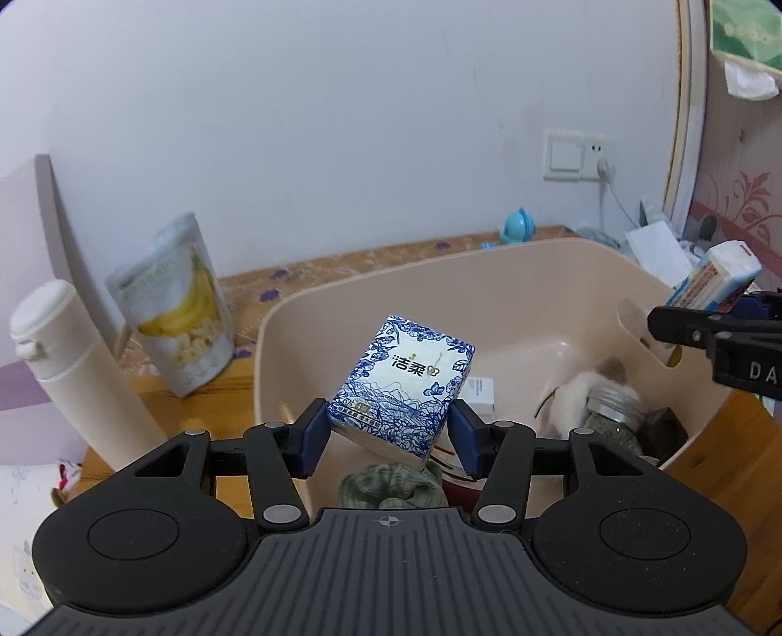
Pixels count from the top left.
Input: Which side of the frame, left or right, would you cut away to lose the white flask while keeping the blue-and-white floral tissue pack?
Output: Left.
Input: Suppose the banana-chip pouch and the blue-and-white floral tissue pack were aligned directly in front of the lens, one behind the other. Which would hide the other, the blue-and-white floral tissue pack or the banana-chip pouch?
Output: The blue-and-white floral tissue pack.
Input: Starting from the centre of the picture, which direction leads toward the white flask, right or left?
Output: Left.
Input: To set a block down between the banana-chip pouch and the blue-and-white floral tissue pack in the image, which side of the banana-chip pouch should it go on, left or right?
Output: Right.
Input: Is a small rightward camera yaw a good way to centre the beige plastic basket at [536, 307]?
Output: Yes.
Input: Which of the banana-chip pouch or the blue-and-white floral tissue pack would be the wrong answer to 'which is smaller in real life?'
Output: The banana-chip pouch.
